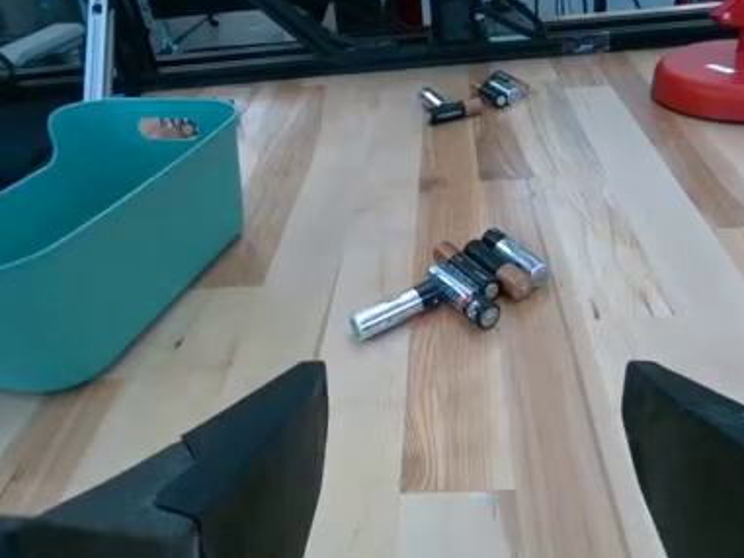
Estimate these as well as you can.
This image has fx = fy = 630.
Is the blue bin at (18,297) positioned less than 44 cm from the arm's fingertips?
yes
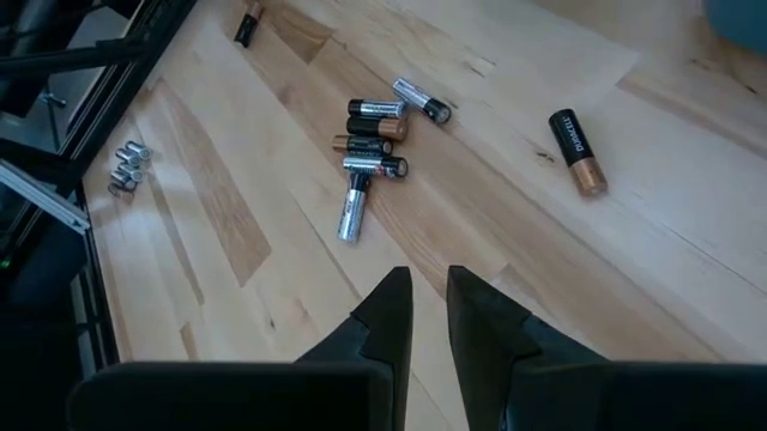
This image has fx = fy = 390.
Is the black-and-copper battery at (590,178) positioned less than 18 cm from the arm's fingertips?
yes
